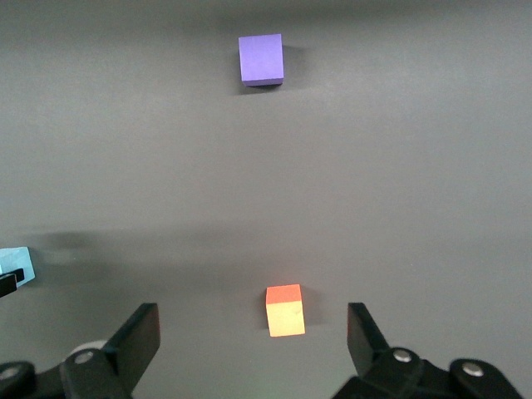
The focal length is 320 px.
To keep the blue block at pixel (13, 258) from colliding with the orange block at pixel (283, 298), which sideways direction in the image should it not be moved, right or left? Answer: right
If the blue block at pixel (13, 258) rolls and bumps the orange block at pixel (283, 298), does the orange block at pixel (283, 298) get pushed right or left as the camera sees it? Answer: right
